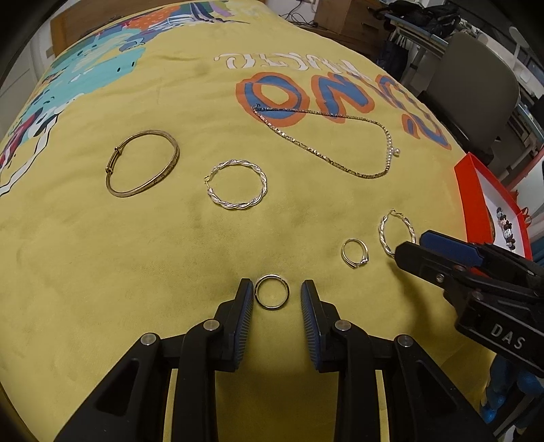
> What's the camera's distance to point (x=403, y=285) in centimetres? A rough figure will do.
approximately 13 cm
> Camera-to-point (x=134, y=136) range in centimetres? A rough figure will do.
approximately 14 cm
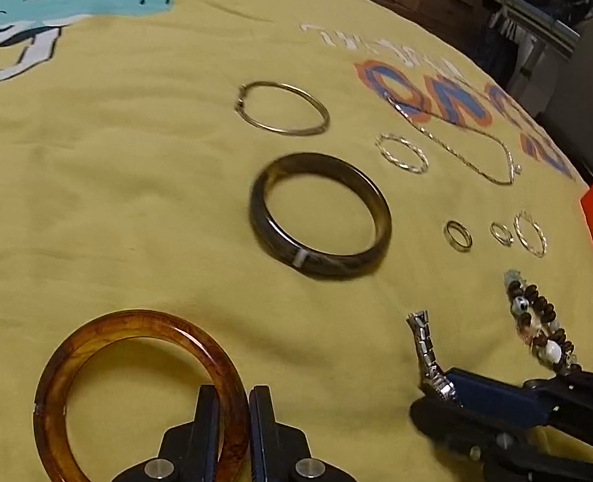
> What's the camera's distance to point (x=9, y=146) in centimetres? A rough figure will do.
approximately 17 cm
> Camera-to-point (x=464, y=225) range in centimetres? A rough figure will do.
approximately 23 cm
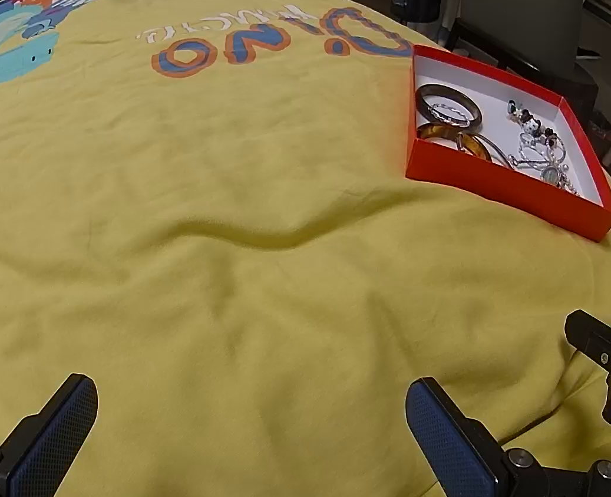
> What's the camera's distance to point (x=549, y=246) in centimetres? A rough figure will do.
approximately 24 cm
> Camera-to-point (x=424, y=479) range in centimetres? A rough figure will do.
approximately 15 cm
